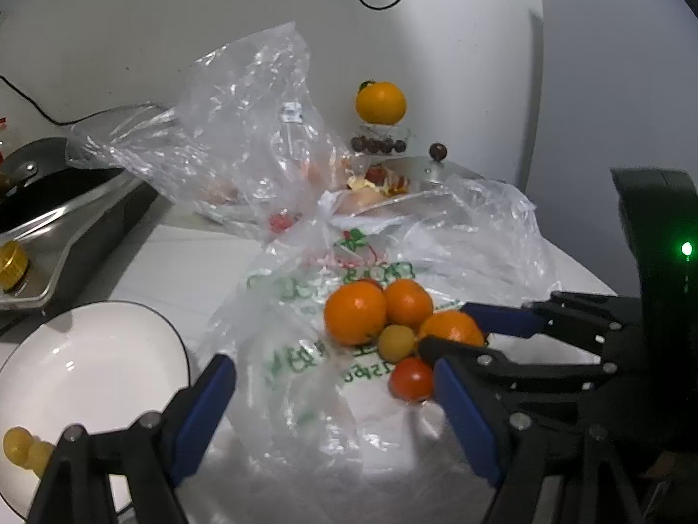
Is the orange at <354, 312> small enough across to fit a 10 centimetres opening? Answer yes or no.

yes

From this vantage point, how far off is the plastic bag at <245, 151> in cm?

30.8 centimetres

Which has the larger depth value, the orange at <354, 312> or the red tomato at <411, 376>?

the orange

What's the depth of the white plate at <99, 365> in this frame in cm?

16.5 centimetres

